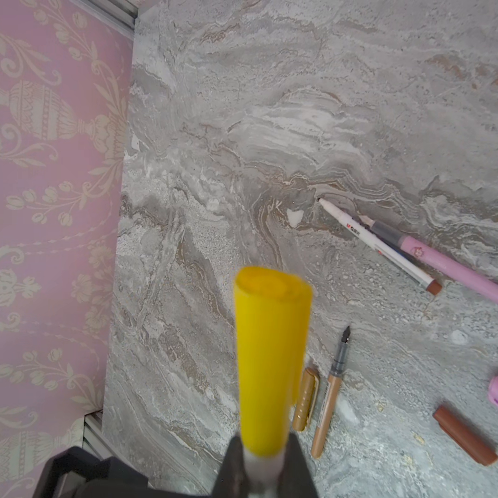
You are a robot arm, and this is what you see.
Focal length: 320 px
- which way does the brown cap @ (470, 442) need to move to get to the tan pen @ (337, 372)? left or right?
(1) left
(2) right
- 1
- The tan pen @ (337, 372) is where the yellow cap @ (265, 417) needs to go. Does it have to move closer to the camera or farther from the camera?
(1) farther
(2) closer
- 1
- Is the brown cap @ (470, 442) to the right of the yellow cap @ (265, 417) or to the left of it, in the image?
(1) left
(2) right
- 2
